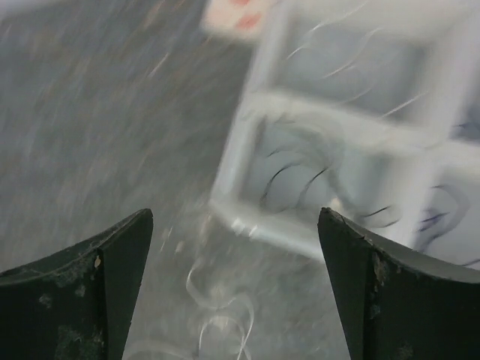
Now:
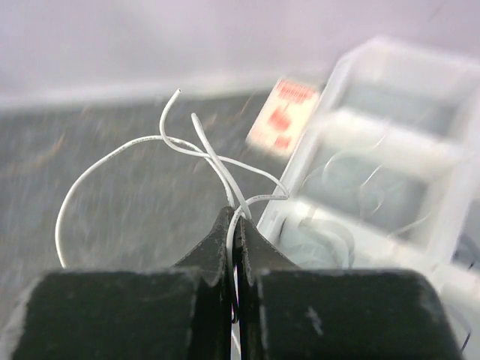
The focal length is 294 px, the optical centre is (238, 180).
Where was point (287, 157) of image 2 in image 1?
[257, 40]
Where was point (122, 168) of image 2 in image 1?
[70, 87]
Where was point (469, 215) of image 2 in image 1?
[476, 78]
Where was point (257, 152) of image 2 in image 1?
[221, 40]
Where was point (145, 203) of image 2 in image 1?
[106, 124]
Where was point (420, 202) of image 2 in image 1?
[418, 72]
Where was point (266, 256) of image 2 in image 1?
on the gripper
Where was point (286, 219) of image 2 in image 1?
[265, 117]
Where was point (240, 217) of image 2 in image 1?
moved
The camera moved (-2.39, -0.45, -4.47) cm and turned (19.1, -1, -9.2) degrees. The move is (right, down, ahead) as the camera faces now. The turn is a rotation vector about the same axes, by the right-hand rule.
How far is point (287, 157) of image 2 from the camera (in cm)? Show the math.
Same point in image 1: (257, 40)
Lens distortion: small
Corrected for the turn = (257, 40) rotated by (-19.1, 1, 9.2) degrees = (273, 151)
Parallax in x = 273 - 287 = -14 px
Pixels from centre = 273 - 238 = 35 px
Depth = (focal length · move right - pixels from centre · move ahead) / parallax = (294 · (-2.39) - 35 · (-4.47)) / (-14) = (-702.66 - (-156.45)) / (-14) = -546.21 / (-14) = 39.0 cm
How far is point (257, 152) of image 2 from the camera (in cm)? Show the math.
Same point in image 1: (221, 40)
Lens distortion: small
Corrected for the turn = (221, 40) rotated by (-19.1, 1, 9.2) degrees = (241, 146)
Parallax in x = 241 - 257 = -16 px
Pixels from centre = 241 - 238 = 3 px
Depth = (focal length · move right - pixels from centre · move ahead) / parallax = (294 · (-2.39) - 3 · (-4.47)) / (-16) = (-702.66 - (-13.41)) / (-16) = -689.25 / (-16) = 43.1 cm
